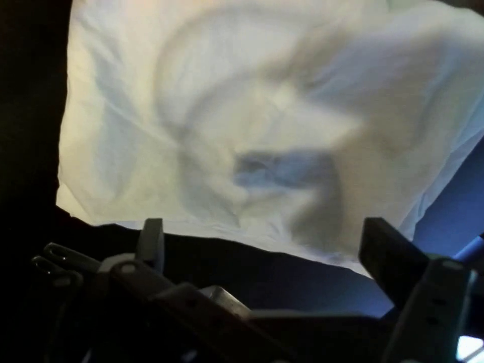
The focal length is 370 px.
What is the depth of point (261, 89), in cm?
31.0
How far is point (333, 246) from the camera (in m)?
0.361
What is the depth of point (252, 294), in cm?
42.7
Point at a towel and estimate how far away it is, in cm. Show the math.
Pixel: (223, 101)
Endpoints: (65, 108), (475, 144)
Span in the image = √((475 − 65)² + (144 − 108)²) = 412 px
Actual span ≈ 37.2 cm
Distance from the camera = focal length × actual span / span in the image = 370 × 37.2 / 412 = 33.4 cm
